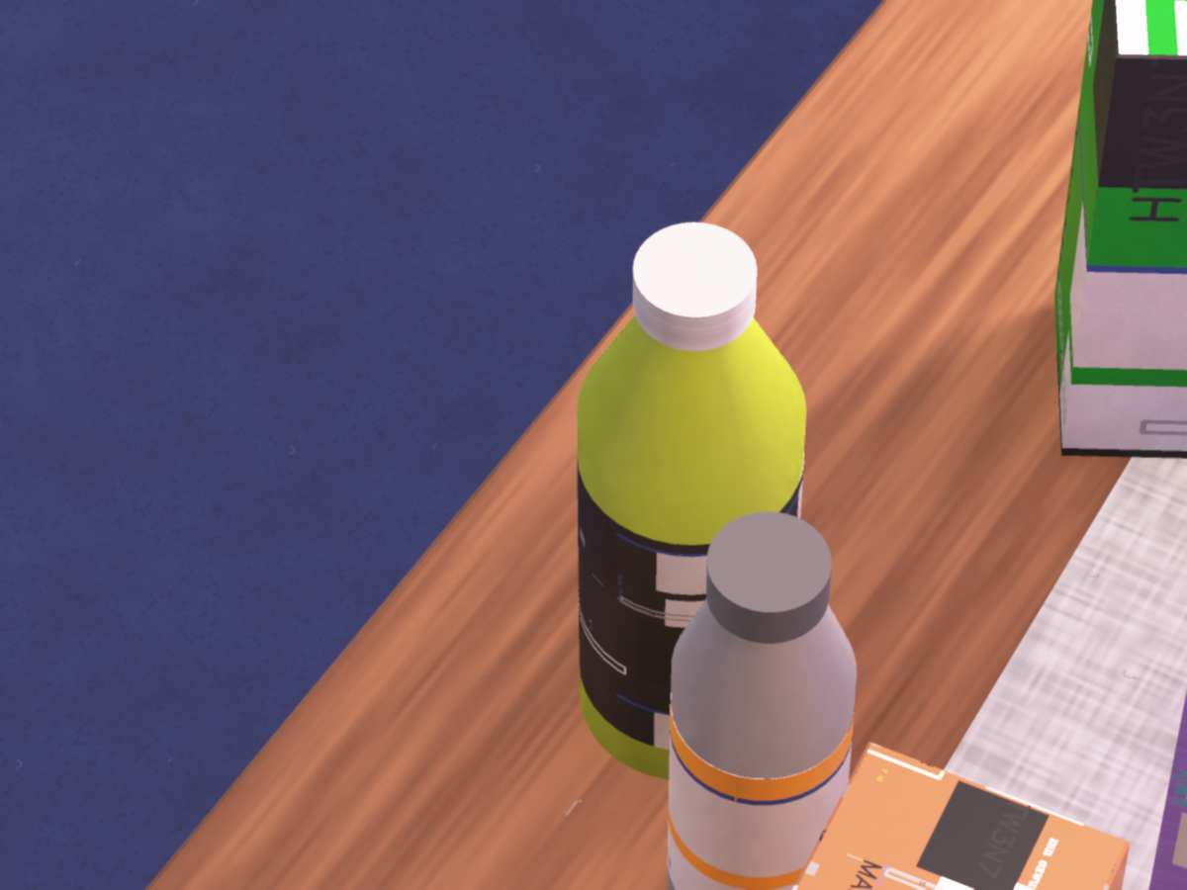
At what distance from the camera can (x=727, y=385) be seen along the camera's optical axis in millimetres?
1041

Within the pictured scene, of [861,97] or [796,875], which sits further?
[861,97]

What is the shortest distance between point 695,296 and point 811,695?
102 mm

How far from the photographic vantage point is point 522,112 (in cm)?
222.4

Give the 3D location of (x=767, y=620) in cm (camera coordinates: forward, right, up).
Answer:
(101.0, 4.1, -4.2)

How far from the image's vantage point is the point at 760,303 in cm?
125.8

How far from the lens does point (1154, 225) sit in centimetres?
113.9

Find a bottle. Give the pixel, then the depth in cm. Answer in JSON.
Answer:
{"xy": [758, 711], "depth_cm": 103.2}

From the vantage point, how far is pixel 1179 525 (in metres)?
1.205

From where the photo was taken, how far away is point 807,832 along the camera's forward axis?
107.5cm

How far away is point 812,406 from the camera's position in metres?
1.234

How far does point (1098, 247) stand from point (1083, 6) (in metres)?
0.205

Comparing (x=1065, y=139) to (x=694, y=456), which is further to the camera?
(x=1065, y=139)

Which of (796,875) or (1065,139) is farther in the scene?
(1065,139)

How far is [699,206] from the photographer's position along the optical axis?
2184mm

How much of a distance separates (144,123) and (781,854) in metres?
1.208

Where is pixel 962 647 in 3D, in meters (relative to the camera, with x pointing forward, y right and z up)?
(1.182, 0.103, -0.056)

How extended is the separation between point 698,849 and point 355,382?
1.046 meters
